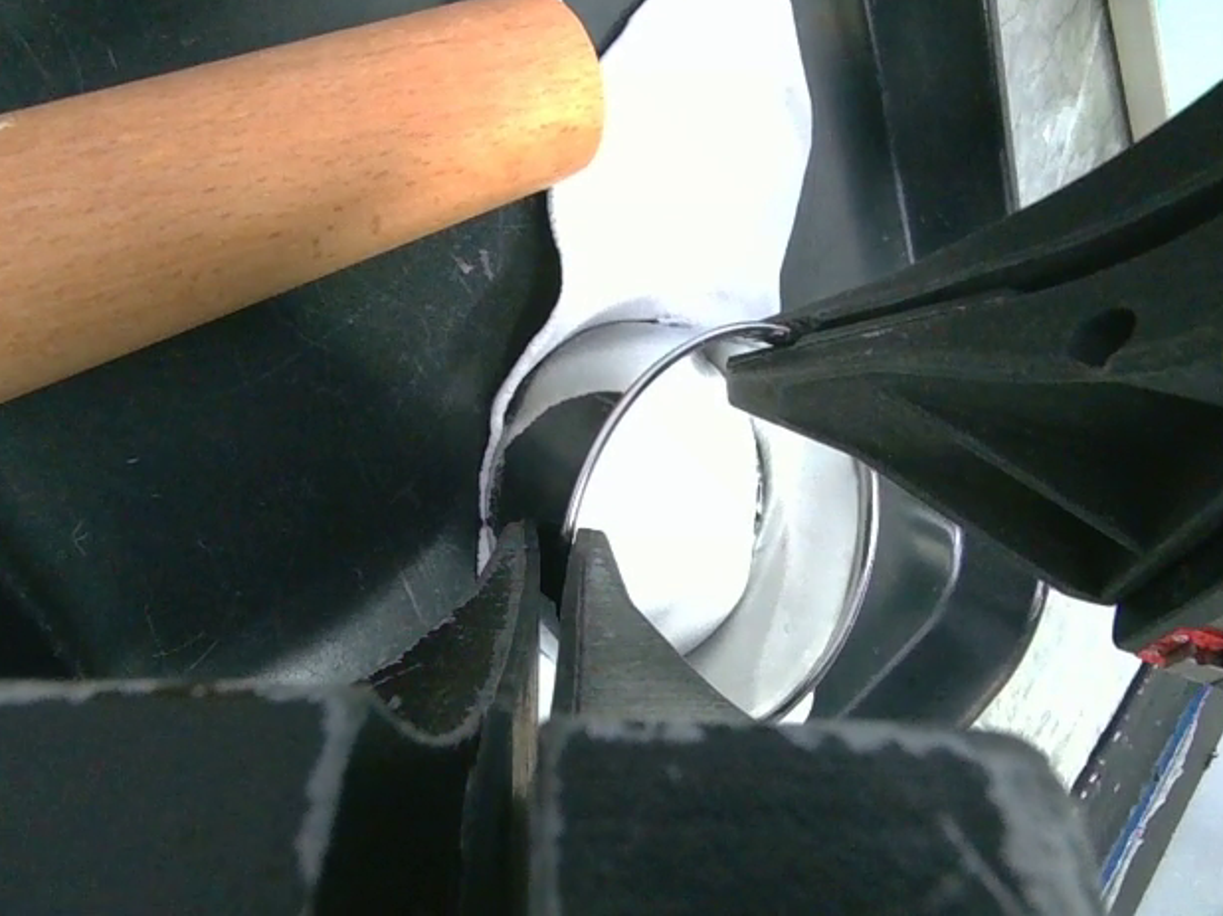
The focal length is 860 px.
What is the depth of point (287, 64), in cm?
11.0
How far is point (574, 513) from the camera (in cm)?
13.9
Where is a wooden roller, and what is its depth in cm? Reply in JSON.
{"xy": [12, 244], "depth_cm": 9.1}
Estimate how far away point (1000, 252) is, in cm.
13.3
